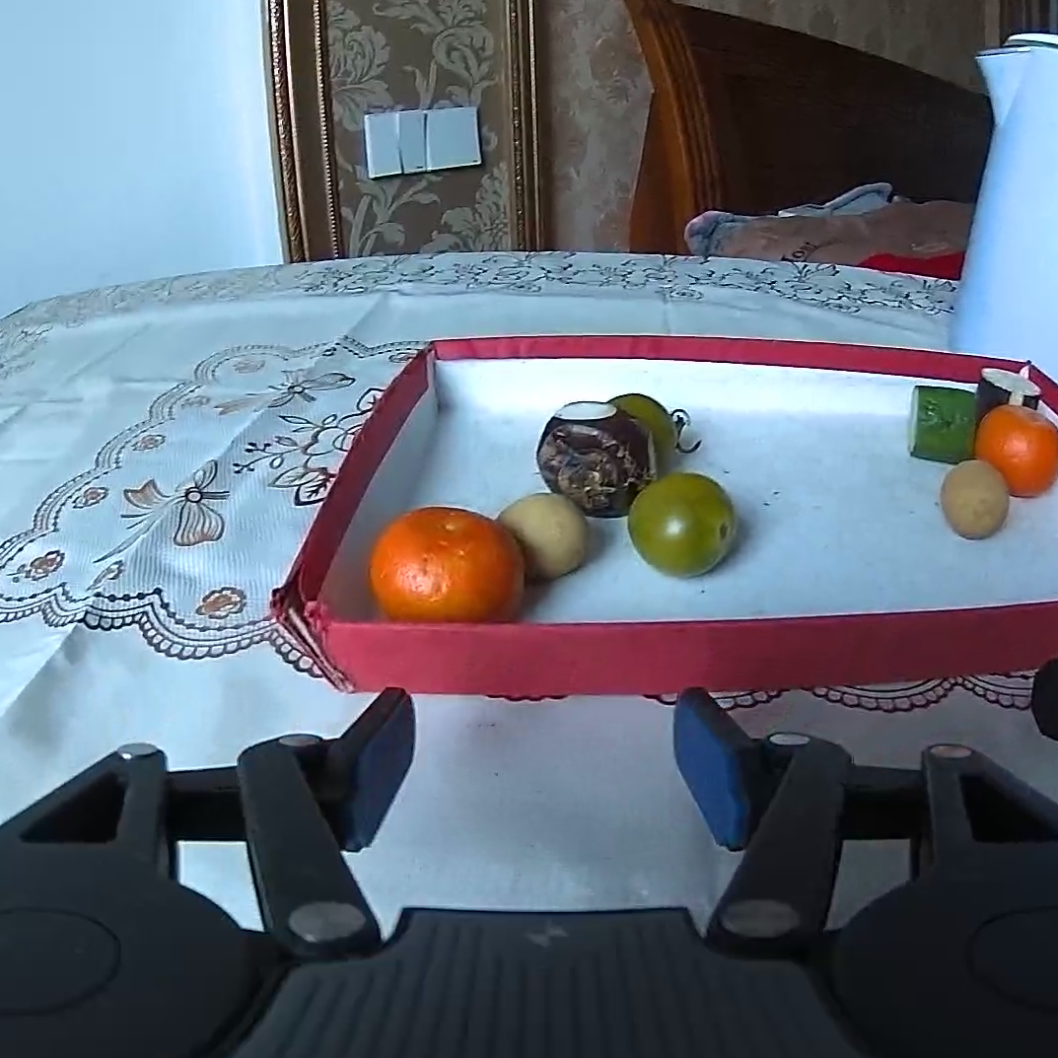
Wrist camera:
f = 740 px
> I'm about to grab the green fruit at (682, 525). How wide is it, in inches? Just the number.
1.4
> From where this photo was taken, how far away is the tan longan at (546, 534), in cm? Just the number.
23.4
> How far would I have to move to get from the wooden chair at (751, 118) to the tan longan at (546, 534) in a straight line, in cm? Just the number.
130.4
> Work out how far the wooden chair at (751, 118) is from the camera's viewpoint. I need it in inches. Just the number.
47.5
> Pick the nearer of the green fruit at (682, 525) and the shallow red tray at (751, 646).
shallow red tray
